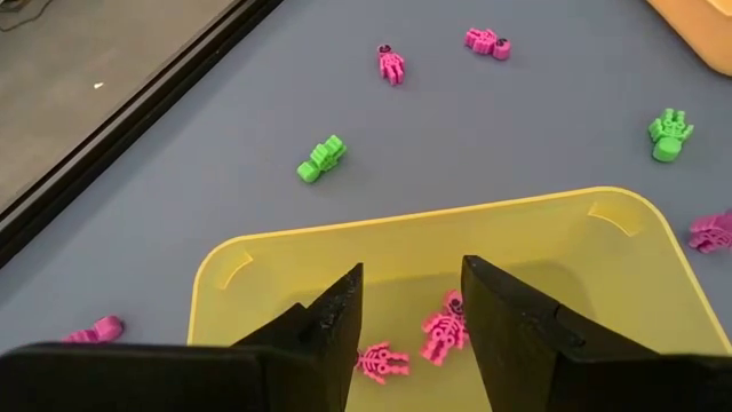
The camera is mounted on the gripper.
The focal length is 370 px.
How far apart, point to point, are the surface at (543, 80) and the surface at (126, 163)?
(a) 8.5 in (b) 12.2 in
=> b
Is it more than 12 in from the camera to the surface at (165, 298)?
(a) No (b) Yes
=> a
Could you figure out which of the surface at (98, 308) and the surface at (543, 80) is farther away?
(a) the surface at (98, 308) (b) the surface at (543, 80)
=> b
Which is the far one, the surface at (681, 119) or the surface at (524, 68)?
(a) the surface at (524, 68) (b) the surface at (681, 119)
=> a
